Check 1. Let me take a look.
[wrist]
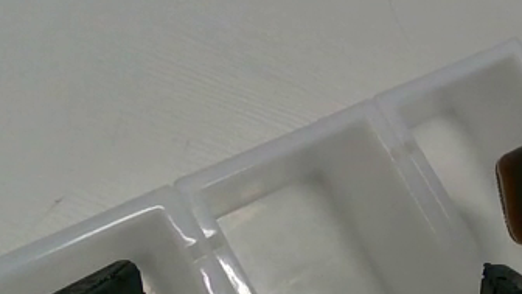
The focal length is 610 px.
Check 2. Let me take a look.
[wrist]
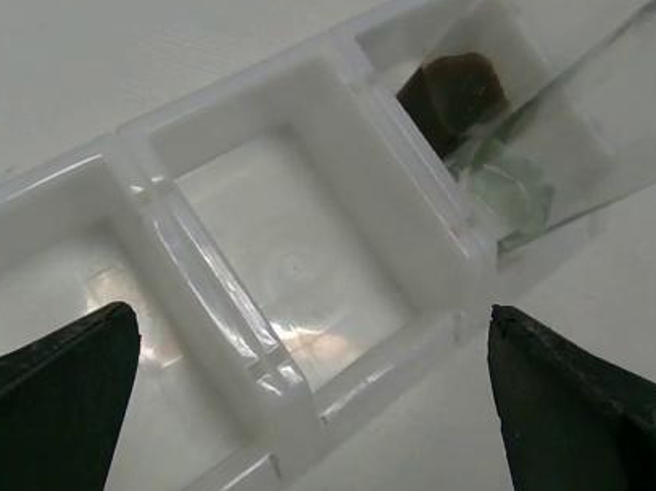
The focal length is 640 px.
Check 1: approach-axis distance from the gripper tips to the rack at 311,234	0.148 m.
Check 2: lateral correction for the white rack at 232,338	Left.
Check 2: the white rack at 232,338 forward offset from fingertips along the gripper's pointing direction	0.059 m.
